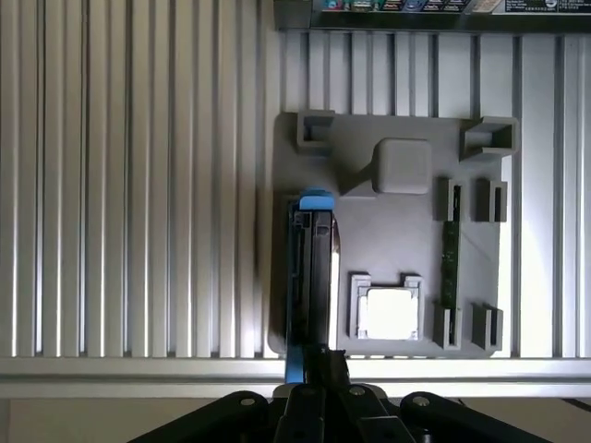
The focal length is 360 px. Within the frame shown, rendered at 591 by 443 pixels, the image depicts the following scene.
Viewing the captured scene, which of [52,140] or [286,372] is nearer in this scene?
[286,372]

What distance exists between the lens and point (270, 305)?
0.332 metres

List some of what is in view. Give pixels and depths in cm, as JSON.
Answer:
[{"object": "disk", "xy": [312, 268], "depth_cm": 17.7}, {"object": "holder tray", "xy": [397, 231], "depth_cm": 32.3}]

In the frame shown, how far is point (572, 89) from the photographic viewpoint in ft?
1.083

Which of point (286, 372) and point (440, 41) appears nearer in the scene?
point (286, 372)

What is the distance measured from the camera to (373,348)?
0.323 m

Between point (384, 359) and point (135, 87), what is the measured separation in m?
0.338

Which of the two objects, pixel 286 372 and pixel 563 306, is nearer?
pixel 286 372

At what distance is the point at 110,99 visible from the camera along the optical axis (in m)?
0.328

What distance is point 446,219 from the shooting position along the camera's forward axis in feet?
1.004

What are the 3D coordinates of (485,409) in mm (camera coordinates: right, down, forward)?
(180, 174, 340)

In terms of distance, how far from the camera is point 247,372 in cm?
33.2

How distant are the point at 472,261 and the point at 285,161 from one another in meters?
0.189

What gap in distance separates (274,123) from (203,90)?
0.071 metres

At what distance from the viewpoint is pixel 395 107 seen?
1.083 ft

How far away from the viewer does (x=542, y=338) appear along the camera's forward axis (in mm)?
333

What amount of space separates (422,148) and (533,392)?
0.943 feet

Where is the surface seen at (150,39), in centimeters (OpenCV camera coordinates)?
(-13.2, -17.1, 32.9)
